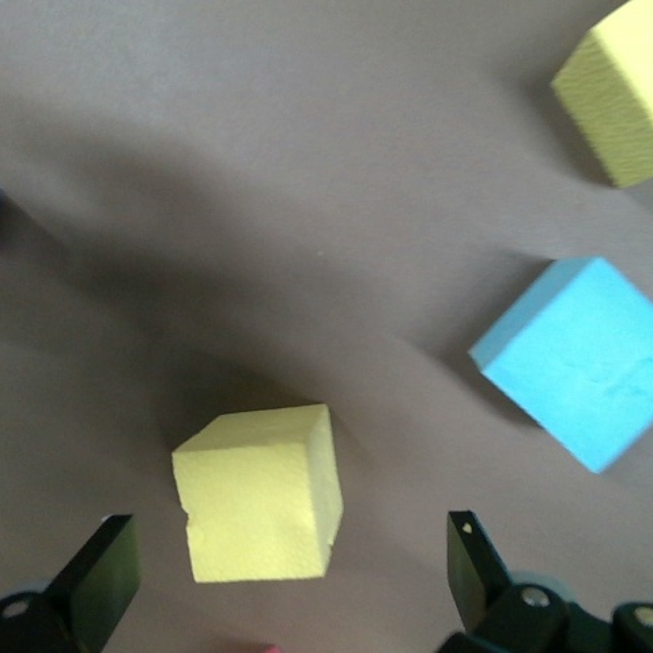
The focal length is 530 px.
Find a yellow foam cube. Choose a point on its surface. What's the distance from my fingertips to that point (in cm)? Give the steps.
Where the fingertips would meet: at (293, 520), depth ≈ 16.4 cm
Yellow foam cube: at (257, 475), depth ≈ 21.1 cm
Forward = object depth - fingertip depth = 21.1 - 16.4 = 4.7 cm
Right of the fingertips ≈ -1.7 cm
Down from the fingertips ≈ -0.1 cm
Distance = √(forward² + right² + down²) = √(4.7² + (-1.7)² + (-0.1)²) = 5.0 cm
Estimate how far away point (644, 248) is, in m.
0.243
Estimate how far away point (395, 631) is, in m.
0.278
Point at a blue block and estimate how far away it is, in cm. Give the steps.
Position in the image: (584, 353)
Opposite edges: (536, 421), (647, 298)
Apparent size = √((647 - 536)² + (421 - 298)²) = 166 px
True size ≈ 6.1 cm
Distance from the camera = focal length × true size / apparent size = 530 × 6.1 / 166 = 19.5 cm
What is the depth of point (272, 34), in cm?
25.7
